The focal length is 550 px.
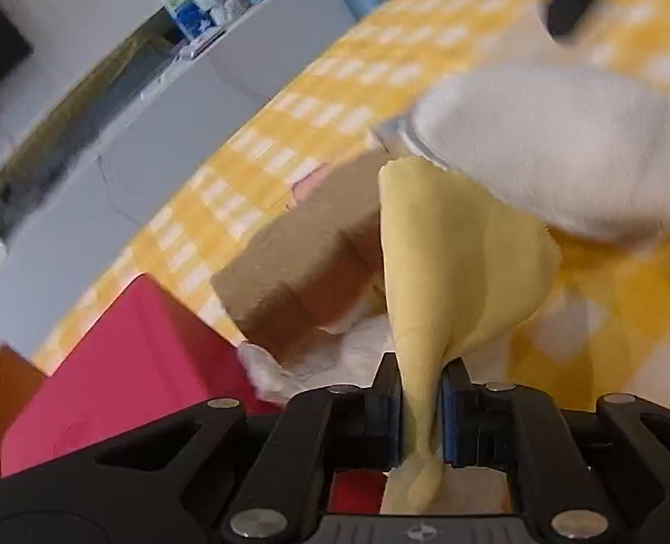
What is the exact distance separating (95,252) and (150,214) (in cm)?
21.6

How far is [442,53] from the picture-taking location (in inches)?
16.47

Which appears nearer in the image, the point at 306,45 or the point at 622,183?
the point at 622,183

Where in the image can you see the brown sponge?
(302, 279)

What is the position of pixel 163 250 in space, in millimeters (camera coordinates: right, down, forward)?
(-156, -17, 482)

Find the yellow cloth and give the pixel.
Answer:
[463, 258]

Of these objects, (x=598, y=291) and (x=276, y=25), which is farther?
(x=276, y=25)

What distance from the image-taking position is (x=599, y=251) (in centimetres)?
22.3

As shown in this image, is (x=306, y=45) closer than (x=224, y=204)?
No

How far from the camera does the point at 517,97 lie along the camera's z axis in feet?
0.79

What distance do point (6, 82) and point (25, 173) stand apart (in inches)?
12.43

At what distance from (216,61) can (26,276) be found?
0.90 metres

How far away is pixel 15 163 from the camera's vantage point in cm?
162.2

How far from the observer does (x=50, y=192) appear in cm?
161.1

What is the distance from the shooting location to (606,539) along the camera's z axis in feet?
0.18

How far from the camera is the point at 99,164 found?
1537 mm

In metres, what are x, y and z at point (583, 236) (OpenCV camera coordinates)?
(0.109, -0.015, 0.224)

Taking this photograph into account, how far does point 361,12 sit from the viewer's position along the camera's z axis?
1.61 metres

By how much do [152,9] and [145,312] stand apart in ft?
5.89
